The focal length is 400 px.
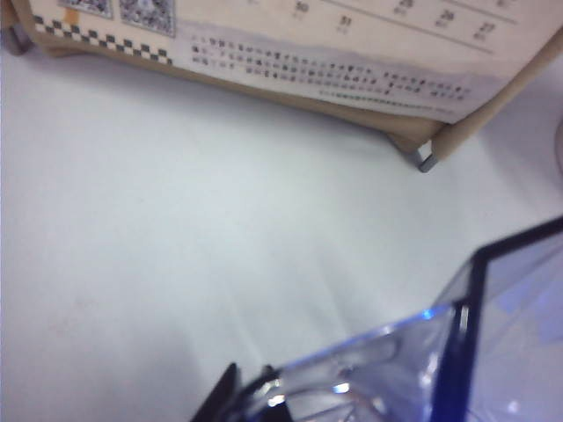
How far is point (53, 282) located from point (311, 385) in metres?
0.100

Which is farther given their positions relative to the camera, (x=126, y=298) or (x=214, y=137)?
(x=214, y=137)

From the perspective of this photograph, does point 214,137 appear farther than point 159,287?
Yes

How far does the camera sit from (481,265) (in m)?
0.188

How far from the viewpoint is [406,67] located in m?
0.136

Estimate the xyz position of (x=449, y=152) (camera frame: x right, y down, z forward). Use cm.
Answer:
(7.1, -2.6, 17.7)

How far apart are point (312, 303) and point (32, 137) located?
5.11 inches

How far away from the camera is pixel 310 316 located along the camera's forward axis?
0.520ft

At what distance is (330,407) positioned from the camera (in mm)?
142

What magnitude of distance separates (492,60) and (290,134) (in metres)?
0.087

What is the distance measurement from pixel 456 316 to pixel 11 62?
0.218 metres

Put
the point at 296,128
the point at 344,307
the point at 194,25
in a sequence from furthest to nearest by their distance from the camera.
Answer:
the point at 296,128 > the point at 344,307 > the point at 194,25

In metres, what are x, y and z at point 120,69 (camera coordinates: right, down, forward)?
(-0.075, -0.063, 0.178)

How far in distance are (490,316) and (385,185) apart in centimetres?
7.4

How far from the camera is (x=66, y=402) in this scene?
13.1 centimetres

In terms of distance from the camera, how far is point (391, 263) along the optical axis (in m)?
0.174

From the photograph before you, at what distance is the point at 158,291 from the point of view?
5.89 inches

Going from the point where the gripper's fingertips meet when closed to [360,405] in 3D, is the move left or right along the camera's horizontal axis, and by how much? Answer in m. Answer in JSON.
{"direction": "right", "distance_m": 0.035}

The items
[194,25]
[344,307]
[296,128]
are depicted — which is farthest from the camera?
[296,128]

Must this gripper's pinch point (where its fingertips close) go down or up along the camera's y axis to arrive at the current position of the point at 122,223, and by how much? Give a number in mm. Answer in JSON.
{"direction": "up", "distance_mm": 33}

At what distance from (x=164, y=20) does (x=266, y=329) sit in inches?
4.55

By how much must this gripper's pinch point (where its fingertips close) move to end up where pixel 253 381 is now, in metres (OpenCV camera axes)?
(-0.004, 0.024, 0.051)

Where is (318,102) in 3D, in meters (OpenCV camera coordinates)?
(0.012, -0.046, 0.167)

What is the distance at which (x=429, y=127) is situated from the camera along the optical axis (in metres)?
0.171

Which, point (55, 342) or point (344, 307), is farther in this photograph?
point (344, 307)

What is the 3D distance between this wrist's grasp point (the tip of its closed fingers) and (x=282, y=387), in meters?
0.060

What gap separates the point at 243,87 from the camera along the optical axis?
162 millimetres
